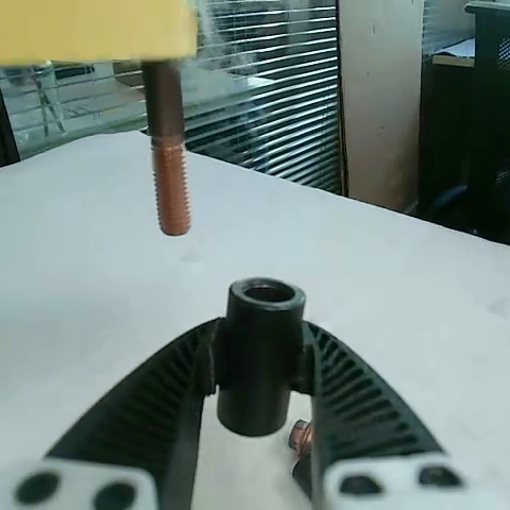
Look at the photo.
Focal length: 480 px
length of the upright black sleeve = 4.1 cm
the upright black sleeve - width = 2.2 cm
